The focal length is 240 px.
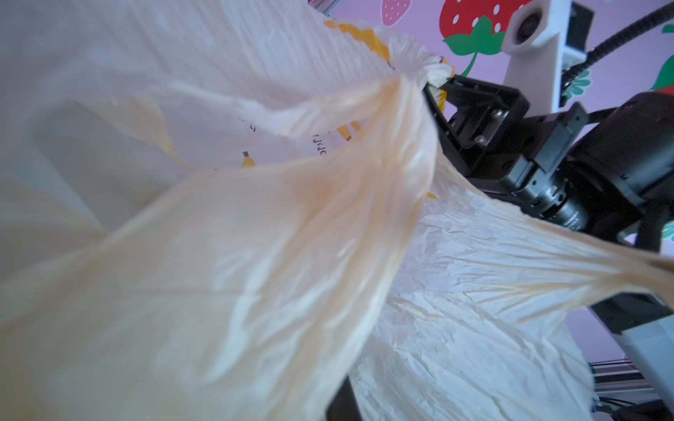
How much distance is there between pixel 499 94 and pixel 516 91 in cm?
1.0

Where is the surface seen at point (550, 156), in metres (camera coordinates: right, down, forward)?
(0.142, -0.038, 0.150)

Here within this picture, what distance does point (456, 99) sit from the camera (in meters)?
0.179

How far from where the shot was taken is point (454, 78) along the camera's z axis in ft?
0.550

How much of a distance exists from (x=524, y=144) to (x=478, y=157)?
2.9cm

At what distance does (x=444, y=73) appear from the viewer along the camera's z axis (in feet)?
0.534

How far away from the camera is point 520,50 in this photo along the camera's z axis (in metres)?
0.184

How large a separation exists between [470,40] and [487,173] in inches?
19.84

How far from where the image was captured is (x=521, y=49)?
18.3cm

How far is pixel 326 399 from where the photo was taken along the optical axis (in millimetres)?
66

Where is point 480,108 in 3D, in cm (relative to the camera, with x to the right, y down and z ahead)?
(11.4, -7.8, 17.6)

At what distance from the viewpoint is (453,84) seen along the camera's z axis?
16.8 centimetres

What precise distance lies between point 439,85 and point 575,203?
129 millimetres

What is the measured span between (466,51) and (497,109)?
0.455 metres

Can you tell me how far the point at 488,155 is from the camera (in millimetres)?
167

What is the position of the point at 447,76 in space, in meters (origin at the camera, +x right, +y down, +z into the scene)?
(0.085, -0.095, 0.166)

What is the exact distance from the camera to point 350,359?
111 millimetres
